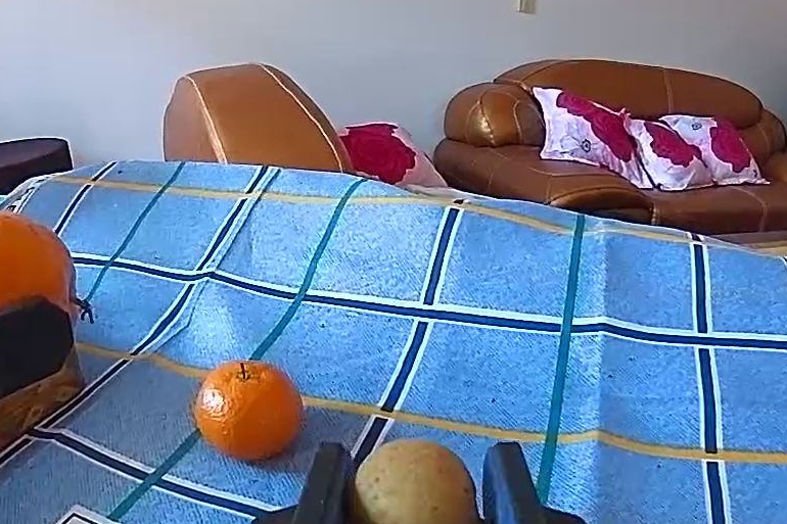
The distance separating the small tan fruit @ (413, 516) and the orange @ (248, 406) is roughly 164 mm.
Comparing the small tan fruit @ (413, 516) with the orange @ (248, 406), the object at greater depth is the orange.
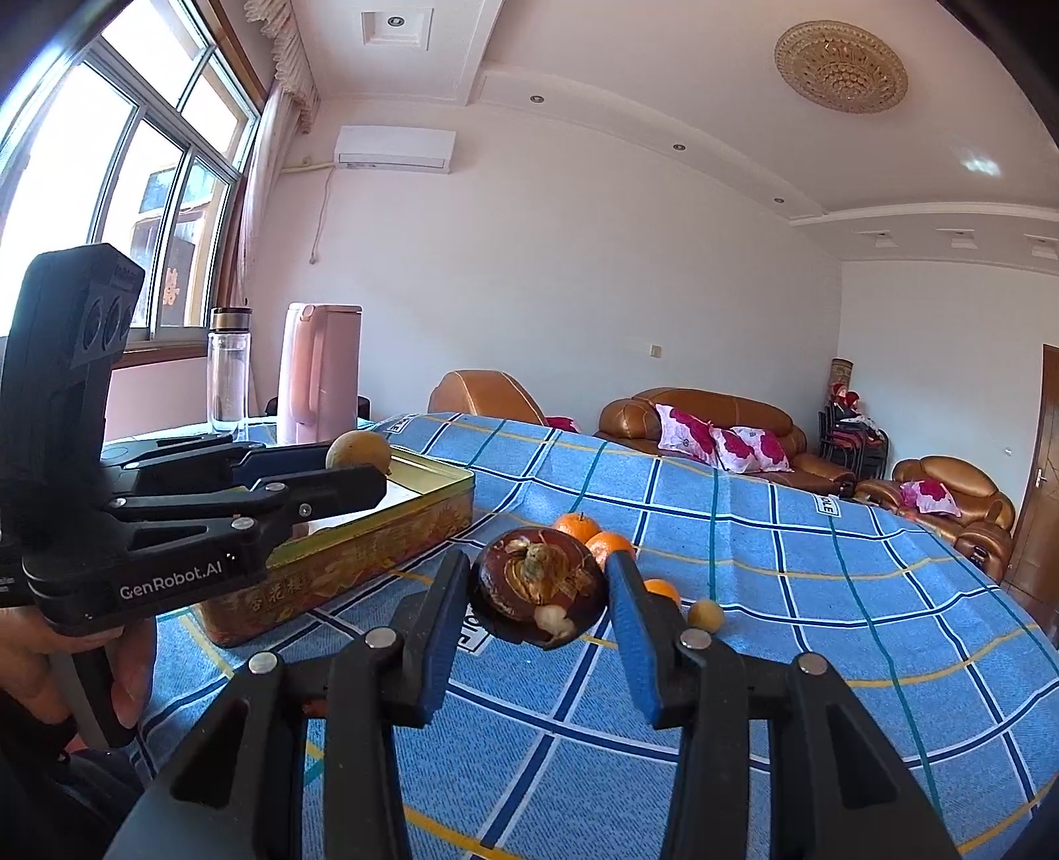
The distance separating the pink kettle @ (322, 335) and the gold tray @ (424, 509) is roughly 335 mm.
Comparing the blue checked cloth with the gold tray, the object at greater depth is the gold tray.
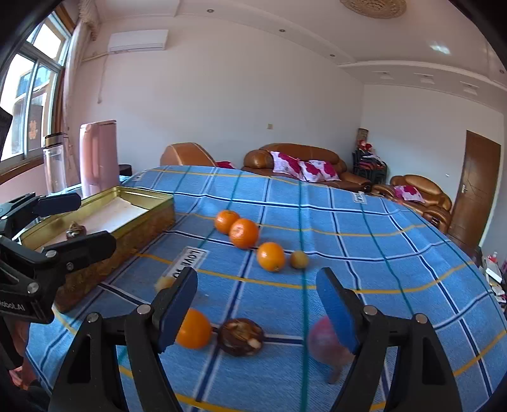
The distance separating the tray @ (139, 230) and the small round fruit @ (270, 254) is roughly 193 mm.
